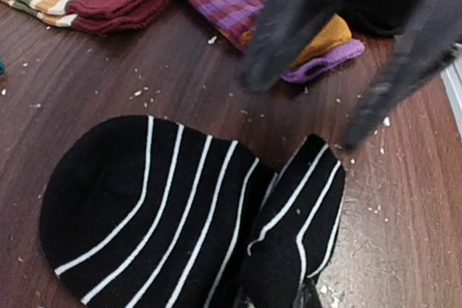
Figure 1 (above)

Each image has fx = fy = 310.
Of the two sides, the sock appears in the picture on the left.
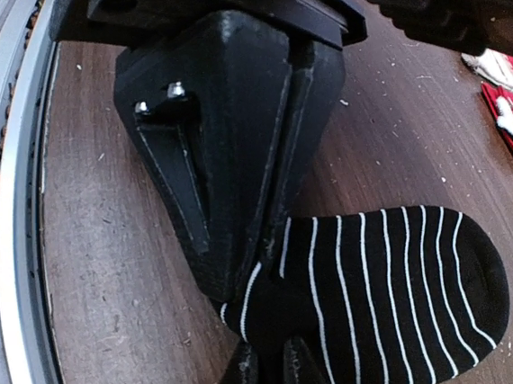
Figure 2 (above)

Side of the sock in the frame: right.
